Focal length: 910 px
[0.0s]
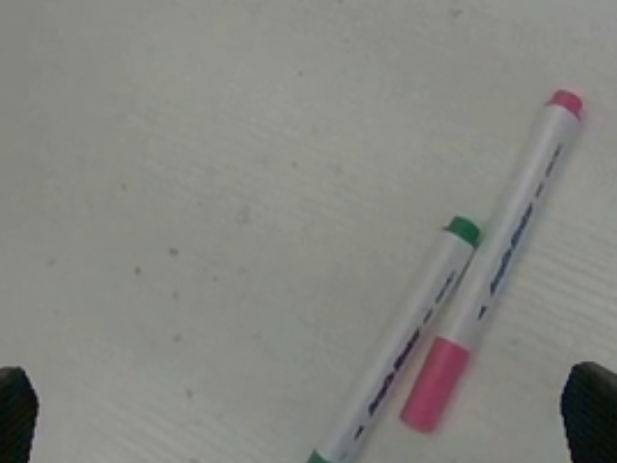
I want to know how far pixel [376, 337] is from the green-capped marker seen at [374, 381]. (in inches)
Somewhere around 0.7 inches.

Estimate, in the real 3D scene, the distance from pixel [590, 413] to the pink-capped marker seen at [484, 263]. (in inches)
Estimated: 6.4 inches.

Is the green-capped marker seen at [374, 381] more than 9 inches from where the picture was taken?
yes

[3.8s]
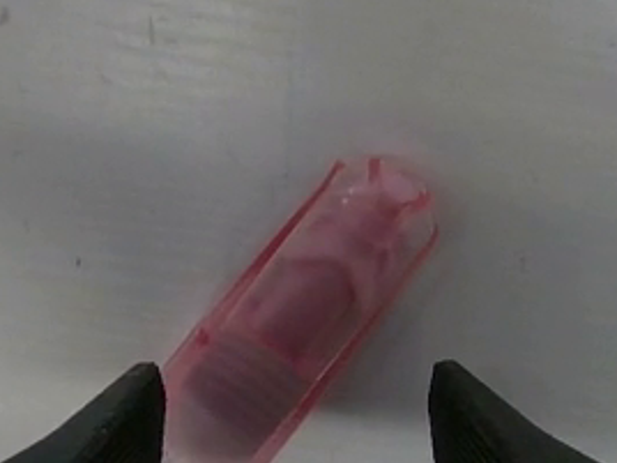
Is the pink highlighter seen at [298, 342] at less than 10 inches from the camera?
yes

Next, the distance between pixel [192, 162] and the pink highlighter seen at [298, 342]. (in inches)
Roughly 1.4 inches in a straight line.

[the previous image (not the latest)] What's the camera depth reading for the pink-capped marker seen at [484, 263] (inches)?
Somewhere near 11.7 inches.

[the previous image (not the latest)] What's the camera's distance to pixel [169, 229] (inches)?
13.2 inches, roughly.

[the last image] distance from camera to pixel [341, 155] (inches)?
The camera is 5.8 inches from pixel [341, 155].

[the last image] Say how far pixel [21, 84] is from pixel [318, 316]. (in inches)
Straight line: 2.5 inches.

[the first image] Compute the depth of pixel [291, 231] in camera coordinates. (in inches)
The camera is 12.8 inches from pixel [291, 231].

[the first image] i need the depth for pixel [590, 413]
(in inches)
About 5.3 inches from the camera.

